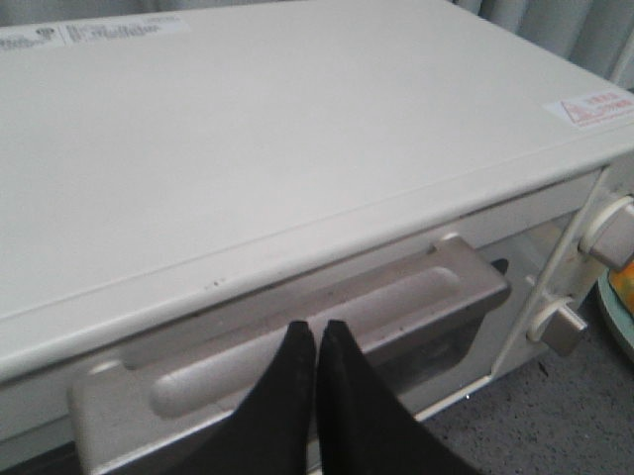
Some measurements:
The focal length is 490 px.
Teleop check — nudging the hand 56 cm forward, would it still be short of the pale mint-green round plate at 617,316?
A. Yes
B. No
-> B
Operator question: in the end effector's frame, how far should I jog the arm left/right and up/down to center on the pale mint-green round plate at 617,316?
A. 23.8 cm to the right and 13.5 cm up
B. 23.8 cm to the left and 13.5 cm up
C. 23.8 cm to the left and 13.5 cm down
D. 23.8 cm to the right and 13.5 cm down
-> D
